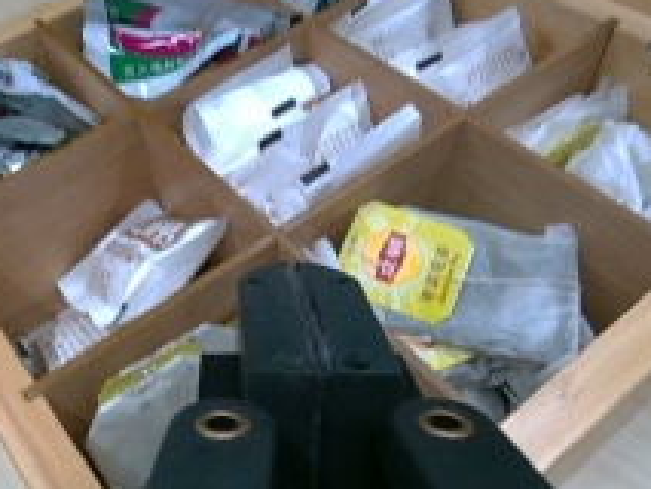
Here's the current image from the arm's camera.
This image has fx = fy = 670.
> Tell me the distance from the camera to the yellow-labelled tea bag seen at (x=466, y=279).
180 mm.
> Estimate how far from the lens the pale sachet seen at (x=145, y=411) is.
151 mm.
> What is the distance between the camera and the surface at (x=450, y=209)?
218 mm.
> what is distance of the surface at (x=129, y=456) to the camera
152 mm.
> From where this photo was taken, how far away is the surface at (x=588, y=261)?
188 mm.
